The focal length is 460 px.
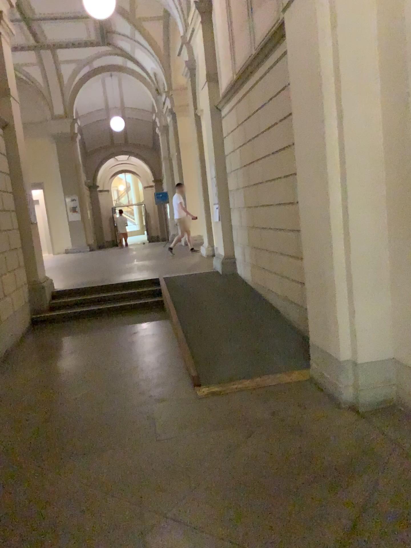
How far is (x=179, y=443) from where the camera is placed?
2.95m

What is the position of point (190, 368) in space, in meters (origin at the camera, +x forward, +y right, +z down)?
(4.19, -0.15, 0.88)

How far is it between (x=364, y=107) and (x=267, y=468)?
2281mm

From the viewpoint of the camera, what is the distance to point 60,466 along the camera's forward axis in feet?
9.22

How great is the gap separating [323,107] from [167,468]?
2.46 metres

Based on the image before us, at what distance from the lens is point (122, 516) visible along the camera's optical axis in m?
2.29

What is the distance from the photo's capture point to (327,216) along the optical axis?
10.2ft

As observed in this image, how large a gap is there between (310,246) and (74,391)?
7.84ft

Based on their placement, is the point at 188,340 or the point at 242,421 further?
the point at 188,340

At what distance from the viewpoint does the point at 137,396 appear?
3.80m

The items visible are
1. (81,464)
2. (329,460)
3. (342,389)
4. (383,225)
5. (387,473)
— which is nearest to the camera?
(387,473)

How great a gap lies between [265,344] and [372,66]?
2.68m

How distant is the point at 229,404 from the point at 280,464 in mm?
905

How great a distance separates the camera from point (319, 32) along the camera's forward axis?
2932 mm

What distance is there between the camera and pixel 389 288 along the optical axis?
10.1ft

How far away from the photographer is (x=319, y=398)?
11.2 feet

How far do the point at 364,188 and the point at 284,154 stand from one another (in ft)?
6.17

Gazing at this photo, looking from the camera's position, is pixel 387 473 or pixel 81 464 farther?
pixel 81 464

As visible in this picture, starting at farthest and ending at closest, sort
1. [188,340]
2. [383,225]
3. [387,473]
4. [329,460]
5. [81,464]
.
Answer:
[188,340] → [383,225] → [81,464] → [329,460] → [387,473]

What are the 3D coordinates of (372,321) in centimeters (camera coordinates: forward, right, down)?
(312, 114, 33)

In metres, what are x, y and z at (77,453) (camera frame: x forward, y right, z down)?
(2.95, -0.84, 1.17)

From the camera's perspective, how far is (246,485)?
2428mm
